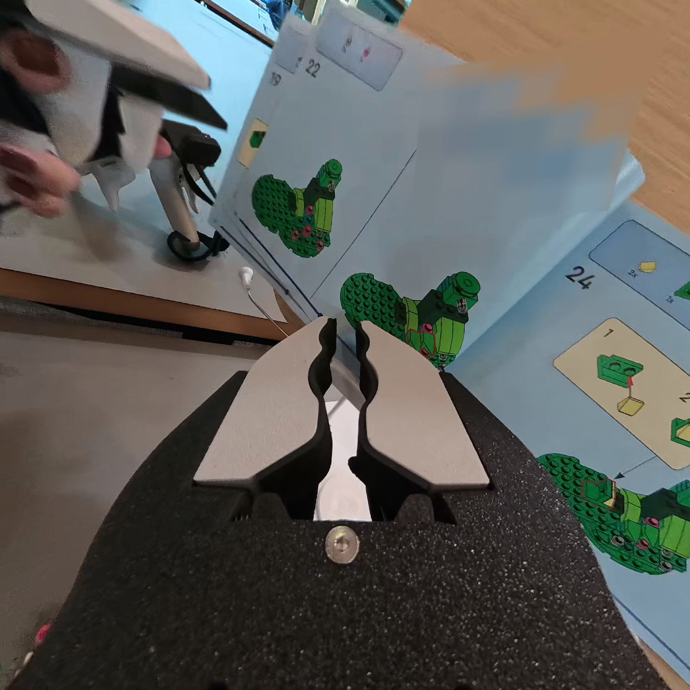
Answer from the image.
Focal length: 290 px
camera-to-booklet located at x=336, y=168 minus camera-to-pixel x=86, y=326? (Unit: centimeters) -13
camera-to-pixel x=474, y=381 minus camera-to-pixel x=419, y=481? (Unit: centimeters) 8
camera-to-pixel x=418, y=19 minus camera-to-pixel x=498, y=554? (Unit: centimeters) 8
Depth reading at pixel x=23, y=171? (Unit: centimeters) 13
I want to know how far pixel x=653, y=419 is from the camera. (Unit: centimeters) 12
